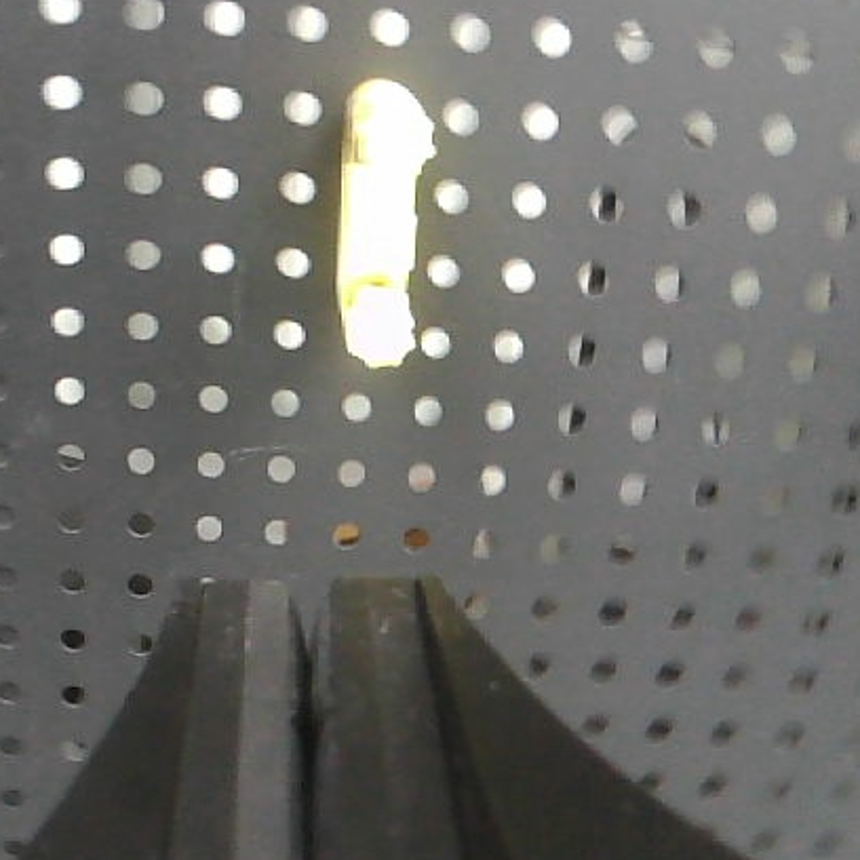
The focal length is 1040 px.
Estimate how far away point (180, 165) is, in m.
0.218
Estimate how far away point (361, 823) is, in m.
0.077
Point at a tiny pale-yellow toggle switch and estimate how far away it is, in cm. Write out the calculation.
Pixel: (388, 131)
Edges: (368, 363), (395, 84)
Size in the image = √((395 - 368)² + (363 - 84)²) = 280 px
Real size ≈ 5.7 cm
Distance from the camera = focal length × real size / size in the image = 1040 × 5.7 / 280 = 21.2 cm
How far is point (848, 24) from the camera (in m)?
0.212
